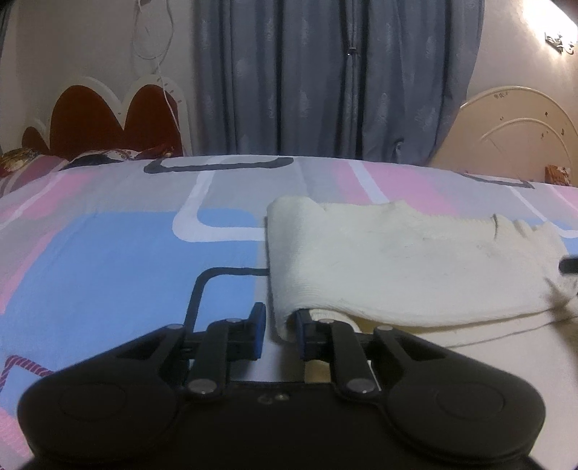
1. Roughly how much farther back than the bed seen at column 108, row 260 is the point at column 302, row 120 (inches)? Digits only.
36.3
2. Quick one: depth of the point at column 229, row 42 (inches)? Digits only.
35.7
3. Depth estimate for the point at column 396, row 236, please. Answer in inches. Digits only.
9.8
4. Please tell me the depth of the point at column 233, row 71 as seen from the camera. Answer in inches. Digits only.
38.7
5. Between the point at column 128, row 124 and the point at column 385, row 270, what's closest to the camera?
point at column 385, row 270
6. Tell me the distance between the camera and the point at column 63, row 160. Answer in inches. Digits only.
40.4
